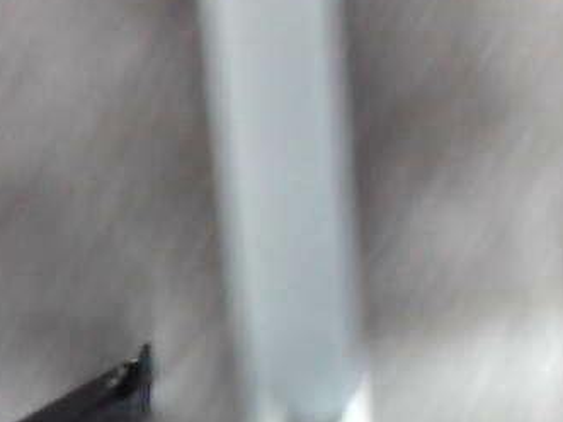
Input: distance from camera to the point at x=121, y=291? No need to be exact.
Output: 138 millimeters
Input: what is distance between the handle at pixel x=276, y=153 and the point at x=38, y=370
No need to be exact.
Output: 54 millimeters
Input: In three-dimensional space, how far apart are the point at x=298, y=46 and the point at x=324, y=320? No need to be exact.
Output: 49 millimeters
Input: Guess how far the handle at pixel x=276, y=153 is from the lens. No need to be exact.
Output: 137 millimeters
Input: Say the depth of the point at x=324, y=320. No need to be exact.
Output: 137 millimeters
